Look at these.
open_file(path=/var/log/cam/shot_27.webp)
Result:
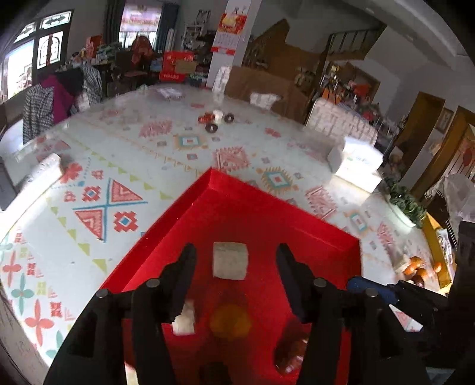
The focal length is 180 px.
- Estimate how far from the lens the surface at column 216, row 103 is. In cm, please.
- 55 cm.
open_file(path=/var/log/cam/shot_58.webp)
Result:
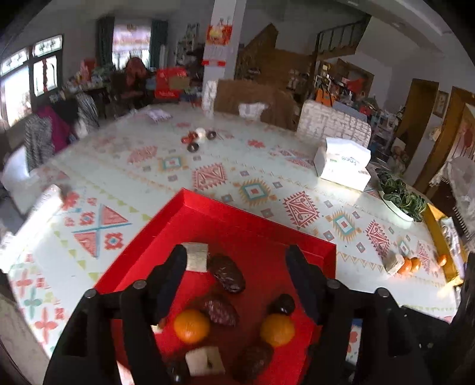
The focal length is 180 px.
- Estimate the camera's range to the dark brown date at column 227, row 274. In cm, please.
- 18 cm.
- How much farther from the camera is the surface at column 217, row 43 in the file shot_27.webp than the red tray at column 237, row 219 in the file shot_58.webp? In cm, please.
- 152 cm.
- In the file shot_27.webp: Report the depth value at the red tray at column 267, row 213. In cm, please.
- 24 cm.
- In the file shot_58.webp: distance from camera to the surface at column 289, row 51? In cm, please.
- 293 cm.
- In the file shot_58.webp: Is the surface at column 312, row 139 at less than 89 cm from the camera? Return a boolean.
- True
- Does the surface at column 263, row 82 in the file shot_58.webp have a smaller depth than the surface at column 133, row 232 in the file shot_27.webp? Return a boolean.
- False
